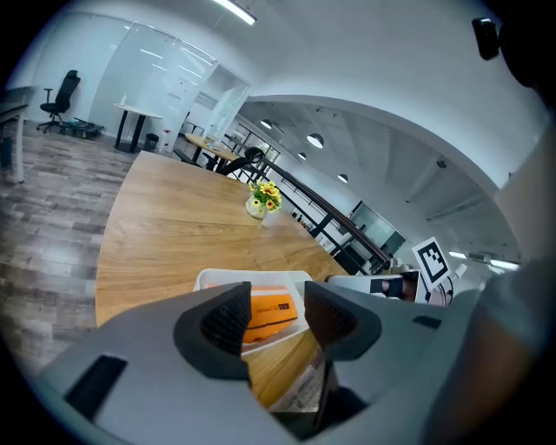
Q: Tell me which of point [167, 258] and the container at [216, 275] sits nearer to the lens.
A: The container at [216, 275].
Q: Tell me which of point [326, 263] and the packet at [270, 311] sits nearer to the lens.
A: The packet at [270, 311].
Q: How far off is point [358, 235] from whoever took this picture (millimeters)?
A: 980 mm.
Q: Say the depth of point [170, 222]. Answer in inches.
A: 11.7 in.
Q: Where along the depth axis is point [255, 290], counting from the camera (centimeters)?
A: 19.2 cm.
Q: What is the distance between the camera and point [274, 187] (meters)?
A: 0.625 m.
